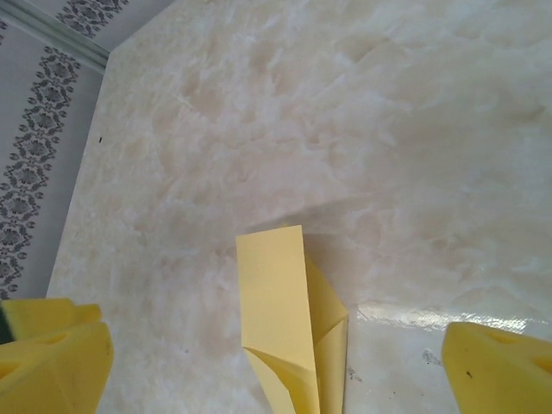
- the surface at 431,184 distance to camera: 22.1 centimeters
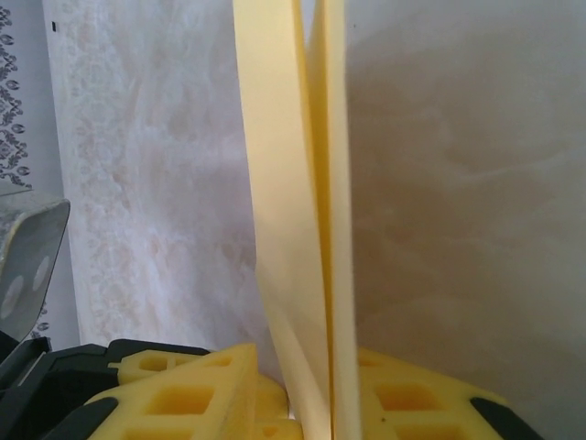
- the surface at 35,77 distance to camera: 48.8 centimeters
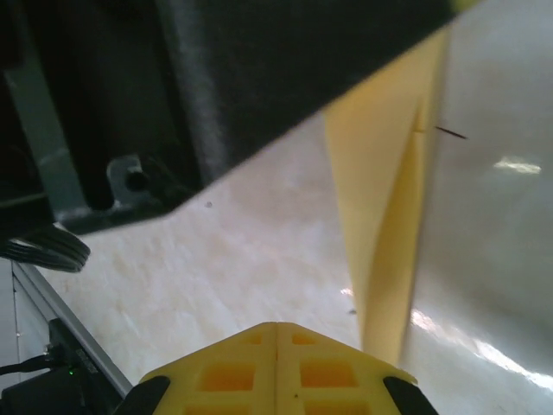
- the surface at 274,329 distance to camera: 8.4 centimeters
